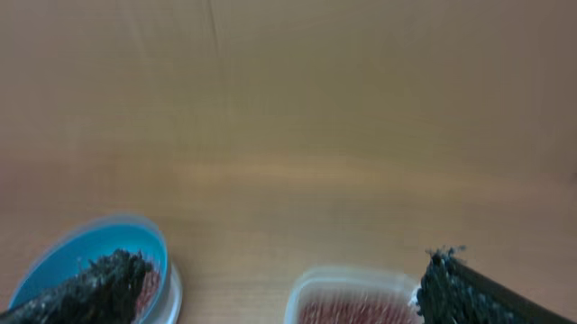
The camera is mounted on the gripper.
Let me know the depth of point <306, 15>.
42.9 cm
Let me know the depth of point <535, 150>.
53.4 cm
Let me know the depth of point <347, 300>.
37.5 cm
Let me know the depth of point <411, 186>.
55.5 cm
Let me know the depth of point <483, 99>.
48.0 cm
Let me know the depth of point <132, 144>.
64.8 cm
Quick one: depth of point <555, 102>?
46.9 cm
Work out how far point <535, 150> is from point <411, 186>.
23.3 cm
